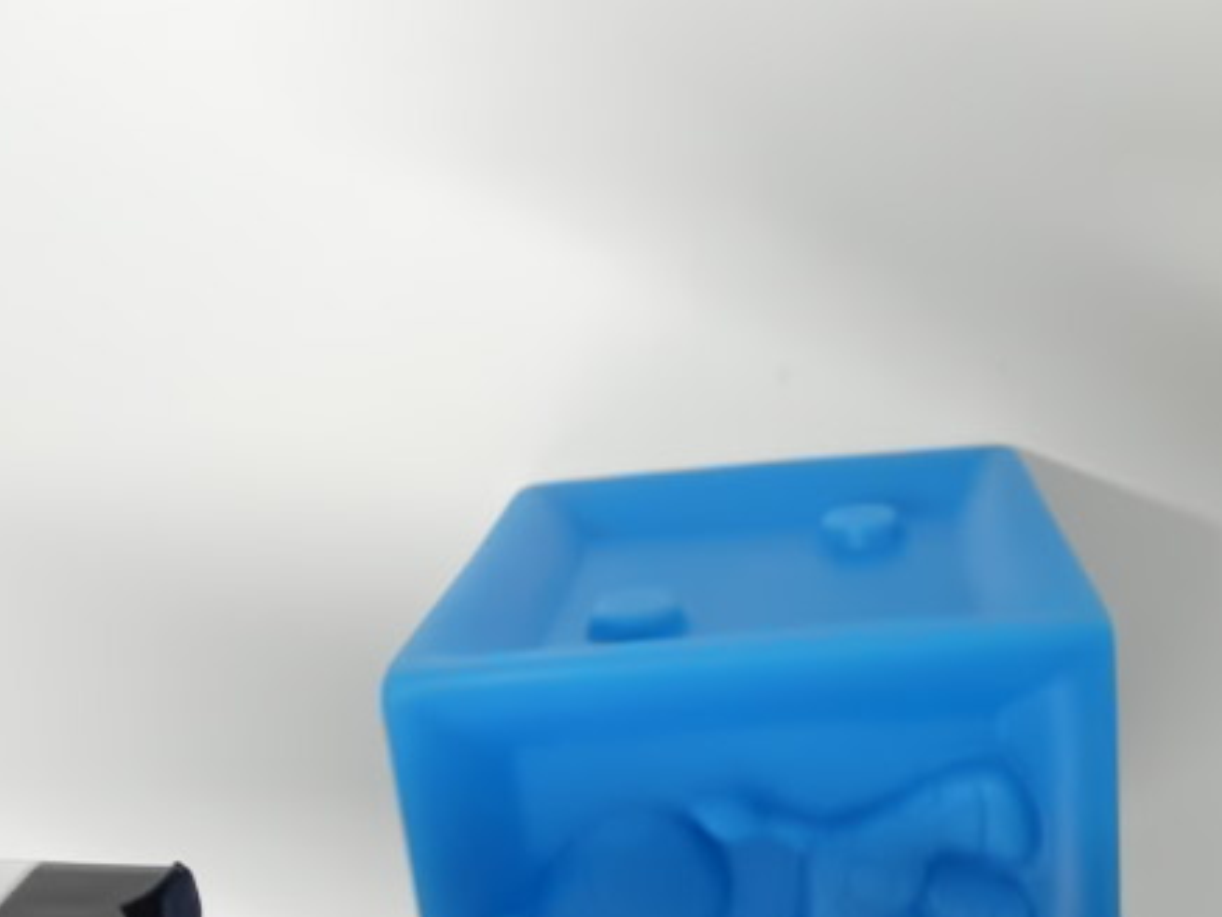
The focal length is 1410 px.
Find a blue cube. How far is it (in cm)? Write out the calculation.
Position in the image: (756, 736)
Endpoints: (409, 842), (1114, 825)
Size in pixels = √((1114 − 409)² + (842 − 825)²) = 705 px
Real size ≈ 5.2 cm
Depth = focal length × real size / size in pixels = 1410 × 5.2 / 705 = 10.4 cm
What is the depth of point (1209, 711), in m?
0.157
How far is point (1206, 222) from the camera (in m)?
0.142
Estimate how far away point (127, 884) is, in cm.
10.0
